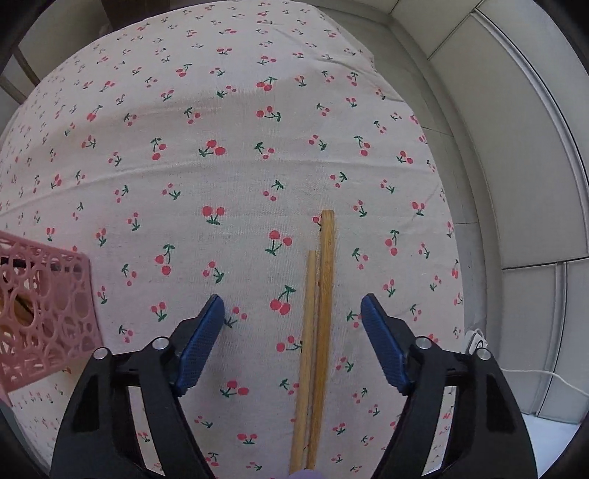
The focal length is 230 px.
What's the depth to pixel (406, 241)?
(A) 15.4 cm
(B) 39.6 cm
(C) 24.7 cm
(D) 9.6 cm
(A)
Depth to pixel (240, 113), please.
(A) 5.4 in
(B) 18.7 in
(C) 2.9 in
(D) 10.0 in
(A)
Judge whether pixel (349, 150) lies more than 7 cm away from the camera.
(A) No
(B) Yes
(B)
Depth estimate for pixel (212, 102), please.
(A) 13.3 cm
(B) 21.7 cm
(A)
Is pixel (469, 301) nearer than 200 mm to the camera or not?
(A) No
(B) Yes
(A)
